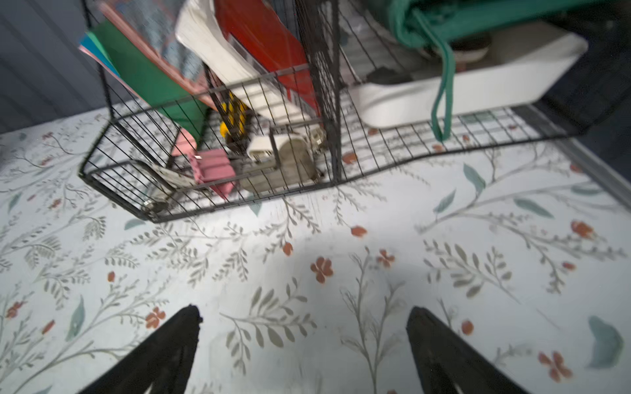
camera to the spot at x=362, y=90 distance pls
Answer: It's roughly 18.4 centimetres from the lens.
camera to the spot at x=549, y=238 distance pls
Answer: It's roughly 14.8 centimetres from the lens.
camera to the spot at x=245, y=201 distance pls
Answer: It's roughly 20.2 centimetres from the lens.
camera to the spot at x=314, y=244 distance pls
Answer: It's roughly 17.4 centimetres from the lens.
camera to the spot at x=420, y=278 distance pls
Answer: It's roughly 14.8 centimetres from the lens.
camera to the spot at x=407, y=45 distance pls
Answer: It's roughly 13.9 centimetres from the lens.
